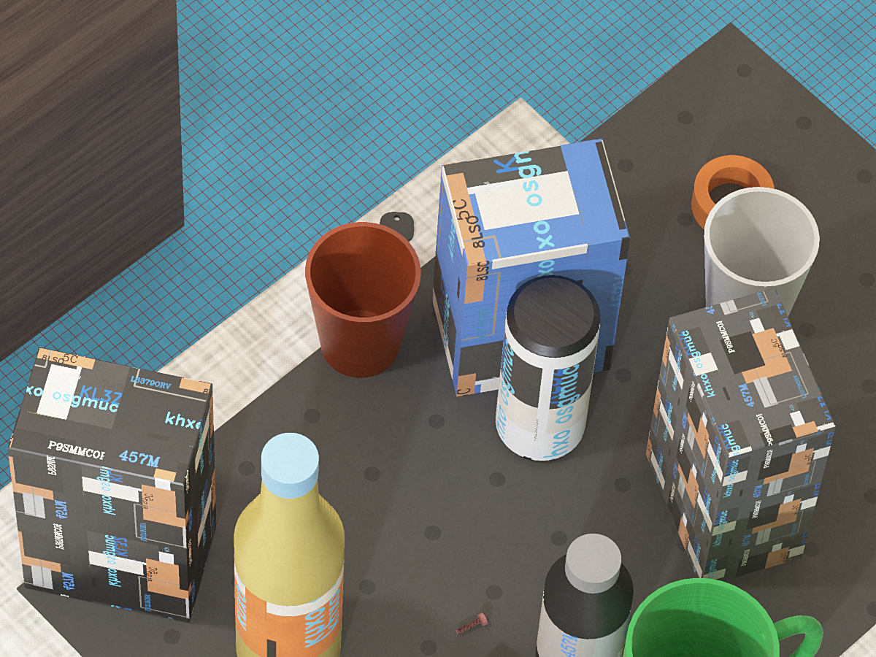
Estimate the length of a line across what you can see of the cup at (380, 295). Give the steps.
Physical size ≈ 6.2 cm
Opposite edges: (312, 310), (418, 287)
Size in pixels = √((418 - 312)² + (310 - 287)²) = 108 px
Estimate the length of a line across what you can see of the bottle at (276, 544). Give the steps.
Physical size ≈ 5.9 cm
Opposite edges: (234, 544), (344, 544)
Size in pixels = 344 - 234 = 110 px
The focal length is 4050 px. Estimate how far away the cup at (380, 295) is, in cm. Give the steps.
Depth = focal length × physical size / size in pixels = 4050 × 6.2 / 108 = 232.5 cm
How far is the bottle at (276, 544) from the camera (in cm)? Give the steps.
Depth = focal length × physical size / size in pixels = 4050 × 5.9 / 110 = 217.2 cm
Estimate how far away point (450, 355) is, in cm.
239.4
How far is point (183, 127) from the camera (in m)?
3.204
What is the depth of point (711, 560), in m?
2.312
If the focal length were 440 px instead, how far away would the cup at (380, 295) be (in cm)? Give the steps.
Depth = focal length × physical size / size in pixels = 440 × 6.2 / 108 = 25.3 cm
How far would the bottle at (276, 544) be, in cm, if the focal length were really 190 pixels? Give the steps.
Depth = focal length × physical size / size in pixels = 190 × 5.9 / 110 = 10.2 cm
